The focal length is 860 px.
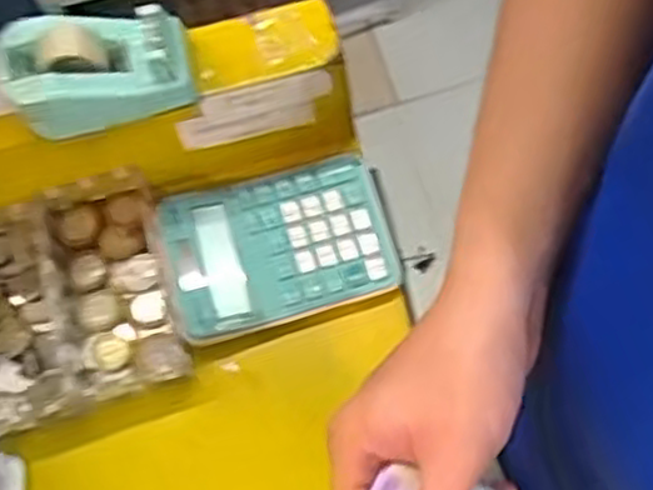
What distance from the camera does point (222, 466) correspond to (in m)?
0.542

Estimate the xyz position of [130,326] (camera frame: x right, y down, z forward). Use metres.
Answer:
(-0.126, 0.053, 0.565)

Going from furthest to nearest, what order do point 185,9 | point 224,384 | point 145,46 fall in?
point 185,9 → point 224,384 → point 145,46

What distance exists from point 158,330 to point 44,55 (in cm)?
18.2

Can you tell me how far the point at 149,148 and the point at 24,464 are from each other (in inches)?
8.40

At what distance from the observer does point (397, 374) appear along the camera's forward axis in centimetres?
35.8

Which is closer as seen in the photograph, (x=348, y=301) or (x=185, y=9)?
(x=348, y=301)

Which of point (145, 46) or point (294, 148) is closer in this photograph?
point (145, 46)

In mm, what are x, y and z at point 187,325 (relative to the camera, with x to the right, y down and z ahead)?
(-89, 52, 557)

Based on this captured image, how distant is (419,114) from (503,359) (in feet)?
4.445

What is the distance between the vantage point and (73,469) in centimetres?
54.9

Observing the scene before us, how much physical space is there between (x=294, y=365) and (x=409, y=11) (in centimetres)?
124.9

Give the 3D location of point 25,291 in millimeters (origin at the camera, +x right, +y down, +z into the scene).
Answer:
(-197, 31, 580)

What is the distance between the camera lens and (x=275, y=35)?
52.9 cm

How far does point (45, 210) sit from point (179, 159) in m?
0.095

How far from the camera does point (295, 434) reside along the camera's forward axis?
547 mm

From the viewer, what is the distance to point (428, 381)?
346 mm

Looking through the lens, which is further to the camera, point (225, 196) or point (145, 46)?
point (225, 196)

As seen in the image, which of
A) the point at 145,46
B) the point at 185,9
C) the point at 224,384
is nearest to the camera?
the point at 145,46

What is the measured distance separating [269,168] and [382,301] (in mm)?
130

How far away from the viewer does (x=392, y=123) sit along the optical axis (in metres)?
1.662

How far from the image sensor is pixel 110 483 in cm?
54.4

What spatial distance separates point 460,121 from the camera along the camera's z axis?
1.690 m
